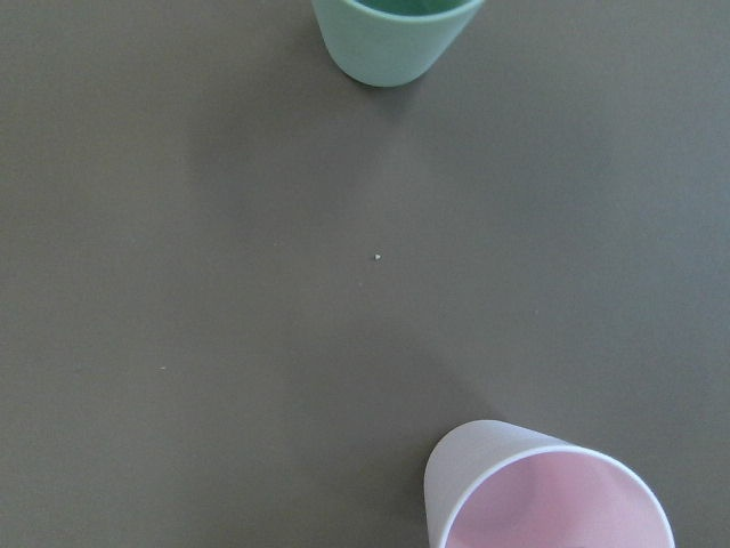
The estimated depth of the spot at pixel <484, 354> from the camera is 21.6 cm.
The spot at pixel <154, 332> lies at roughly 21.1 cm from the camera.
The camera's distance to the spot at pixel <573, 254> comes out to 21.8 cm.
